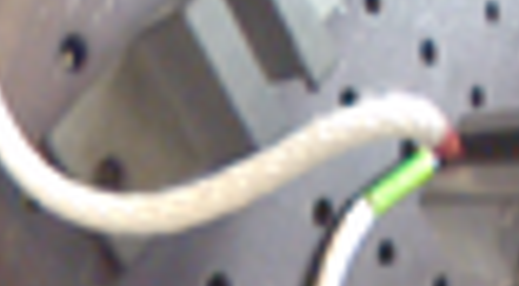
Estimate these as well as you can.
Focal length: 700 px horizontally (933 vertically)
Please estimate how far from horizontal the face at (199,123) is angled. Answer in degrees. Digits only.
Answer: 90
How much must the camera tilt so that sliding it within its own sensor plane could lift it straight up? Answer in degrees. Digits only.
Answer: 58
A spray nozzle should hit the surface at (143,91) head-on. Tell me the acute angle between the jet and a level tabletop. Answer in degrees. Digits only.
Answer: 89
